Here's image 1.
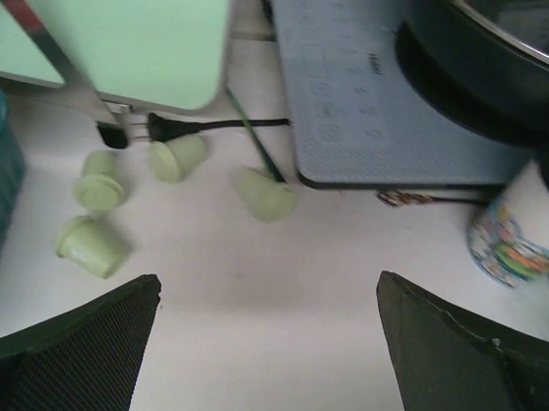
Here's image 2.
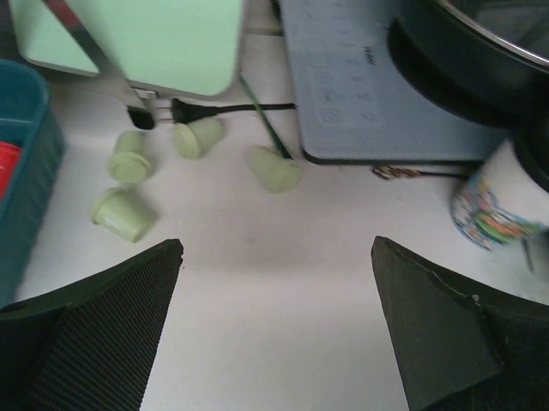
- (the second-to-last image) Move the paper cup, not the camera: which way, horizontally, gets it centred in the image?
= right
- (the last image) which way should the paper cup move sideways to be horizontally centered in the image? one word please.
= right
